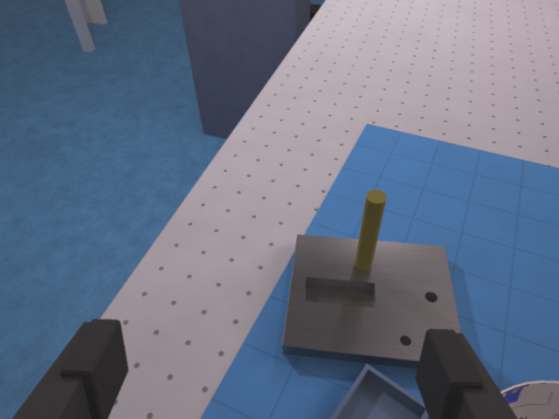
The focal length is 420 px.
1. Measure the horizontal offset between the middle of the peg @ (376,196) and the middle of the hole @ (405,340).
0.063 m.
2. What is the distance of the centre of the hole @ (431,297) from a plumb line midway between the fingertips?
0.146 m.
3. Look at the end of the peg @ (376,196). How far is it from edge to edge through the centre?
0.012 m.
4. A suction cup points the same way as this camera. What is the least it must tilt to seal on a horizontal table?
44°.
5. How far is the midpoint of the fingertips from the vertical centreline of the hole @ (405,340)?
0.107 m.
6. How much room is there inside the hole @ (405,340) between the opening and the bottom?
0.006 m.
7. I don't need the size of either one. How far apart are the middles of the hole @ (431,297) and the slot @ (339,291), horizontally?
0.061 m.
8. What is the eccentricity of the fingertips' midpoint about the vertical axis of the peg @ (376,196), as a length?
0.147 m.
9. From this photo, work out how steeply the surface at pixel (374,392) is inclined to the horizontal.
0°.
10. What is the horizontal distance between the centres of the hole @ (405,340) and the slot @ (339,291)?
0.052 m.
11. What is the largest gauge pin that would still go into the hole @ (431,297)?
0.008 m.
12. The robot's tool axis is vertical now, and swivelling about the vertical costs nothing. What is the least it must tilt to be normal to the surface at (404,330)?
0°.
